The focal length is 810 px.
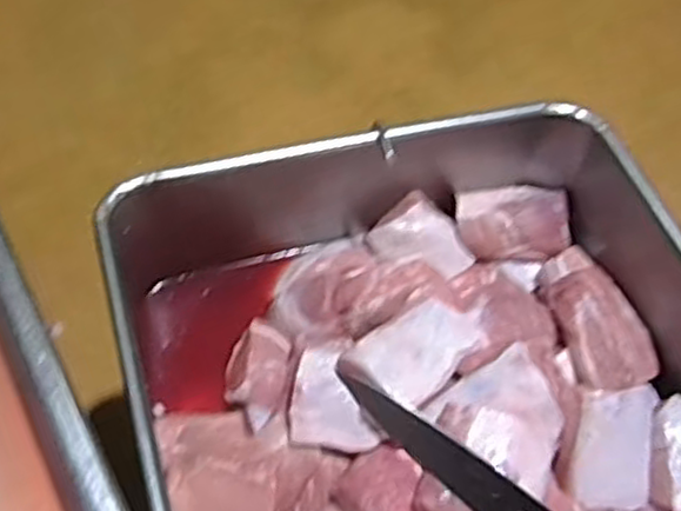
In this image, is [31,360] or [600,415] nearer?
[31,360]

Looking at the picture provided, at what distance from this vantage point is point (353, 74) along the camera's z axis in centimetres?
214.5

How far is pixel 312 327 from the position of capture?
1094 mm

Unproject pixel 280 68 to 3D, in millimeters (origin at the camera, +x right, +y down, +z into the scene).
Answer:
(-153, -472, 2060)

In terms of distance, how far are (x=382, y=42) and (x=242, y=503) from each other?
1.49 metres

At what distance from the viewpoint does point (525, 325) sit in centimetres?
109.6

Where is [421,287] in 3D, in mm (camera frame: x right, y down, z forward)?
(103, 42, 1046)

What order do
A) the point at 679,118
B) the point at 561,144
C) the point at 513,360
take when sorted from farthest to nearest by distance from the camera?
1. the point at 679,118
2. the point at 561,144
3. the point at 513,360

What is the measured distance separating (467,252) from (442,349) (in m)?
0.26

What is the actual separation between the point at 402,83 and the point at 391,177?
1055mm

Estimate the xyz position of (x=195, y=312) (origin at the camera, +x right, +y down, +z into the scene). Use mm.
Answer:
(-214, 84, 1186)

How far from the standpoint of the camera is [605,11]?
2185 mm

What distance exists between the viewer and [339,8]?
2102 millimetres

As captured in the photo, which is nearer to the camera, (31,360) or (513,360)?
(31,360)

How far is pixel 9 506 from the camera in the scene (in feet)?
2.18

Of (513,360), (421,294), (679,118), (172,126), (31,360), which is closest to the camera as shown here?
(31,360)

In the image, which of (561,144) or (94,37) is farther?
(94,37)

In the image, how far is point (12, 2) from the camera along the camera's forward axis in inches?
91.00

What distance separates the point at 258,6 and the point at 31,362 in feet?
5.76

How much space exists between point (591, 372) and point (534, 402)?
0.16 metres

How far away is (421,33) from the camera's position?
214.5 cm

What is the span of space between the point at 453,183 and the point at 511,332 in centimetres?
29.1

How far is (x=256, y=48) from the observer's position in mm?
2046
